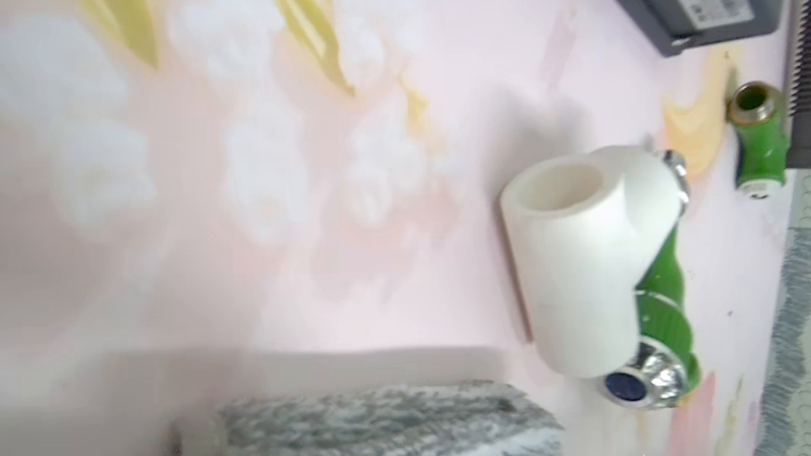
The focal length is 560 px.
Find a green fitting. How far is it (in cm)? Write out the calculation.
Position in the image: (758, 101)
Opposite edges: (753, 82), (763, 198)
Apparent span = sqrt((763 - 753)^2 + (198 - 82)^2) = 116 px
Real span: about 7.6 cm
Distance = focal length * real span / apparent span = 560 * 7.6 / 116 = 36.7 cm
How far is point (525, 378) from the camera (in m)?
0.205
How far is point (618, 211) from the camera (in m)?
0.158
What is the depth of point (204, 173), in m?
0.106
